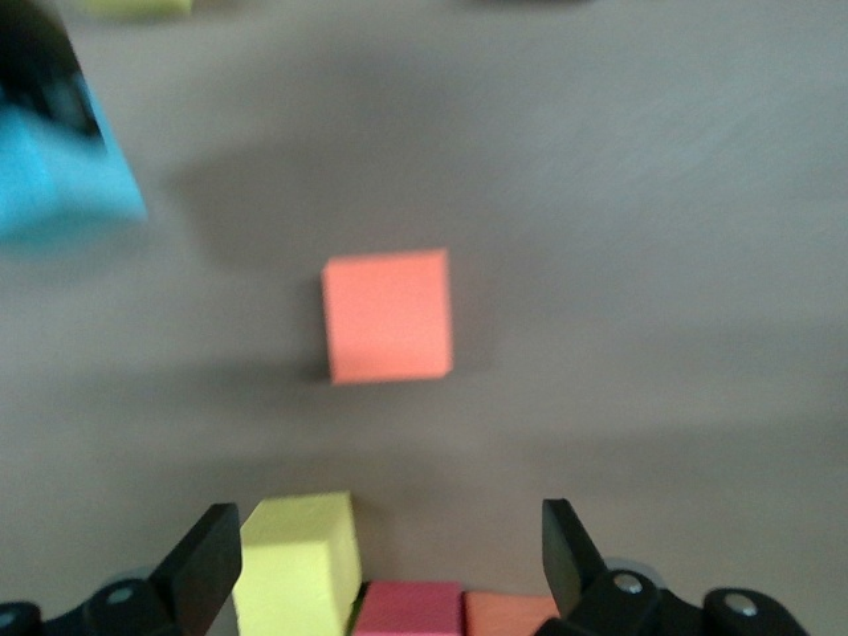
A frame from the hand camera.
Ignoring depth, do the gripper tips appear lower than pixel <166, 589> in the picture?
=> No.
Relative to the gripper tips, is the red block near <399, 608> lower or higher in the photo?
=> The red block near <399, 608> is lower in the photo.
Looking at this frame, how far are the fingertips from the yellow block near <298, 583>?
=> I estimate 15.7 cm.
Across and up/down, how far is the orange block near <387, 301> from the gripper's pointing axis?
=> It's 0.8 cm left and 5.8 cm up in the gripper's frame.
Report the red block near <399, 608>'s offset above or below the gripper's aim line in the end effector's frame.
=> In the end effector's frame, the vertical correction needed to align with the red block near <399, 608> is 13.2 cm down.
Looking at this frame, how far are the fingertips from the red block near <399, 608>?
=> I estimate 18.7 cm.
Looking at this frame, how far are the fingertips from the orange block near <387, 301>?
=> I estimate 11.7 cm.
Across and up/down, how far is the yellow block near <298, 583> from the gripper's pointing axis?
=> The in-plane displacement from the gripper axis to the yellow block near <298, 583> amounts to 5.9 cm left and 9.9 cm down.
